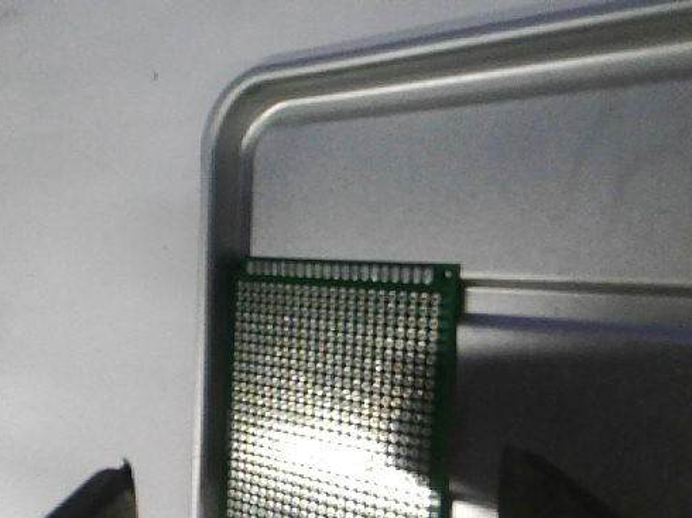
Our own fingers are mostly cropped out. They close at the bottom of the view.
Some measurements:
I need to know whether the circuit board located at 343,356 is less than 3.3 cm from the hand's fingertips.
No.

